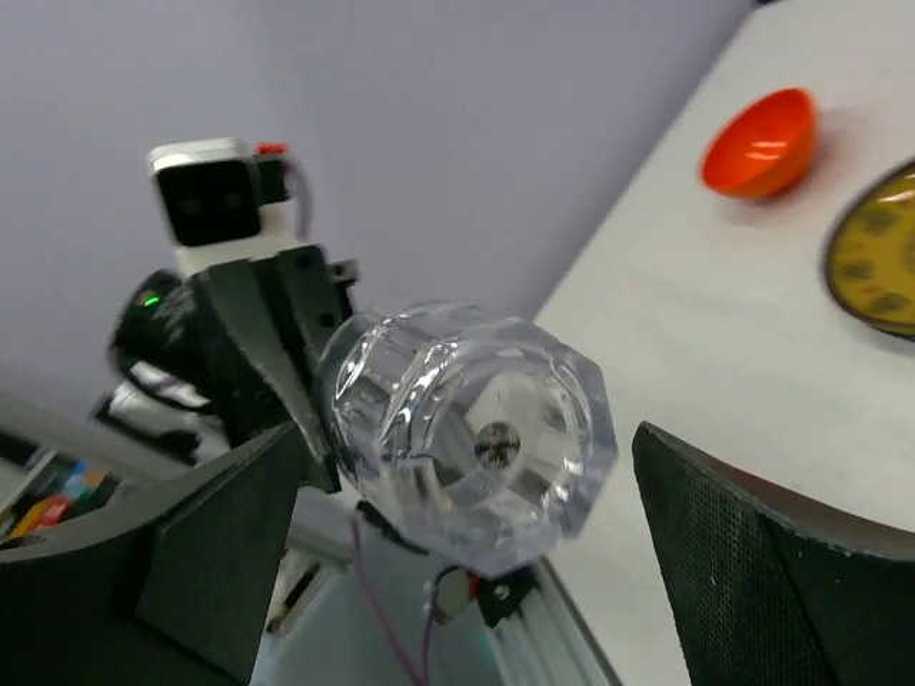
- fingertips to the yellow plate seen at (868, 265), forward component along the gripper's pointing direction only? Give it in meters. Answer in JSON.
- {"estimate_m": 0.218}
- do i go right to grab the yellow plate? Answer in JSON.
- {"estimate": true}
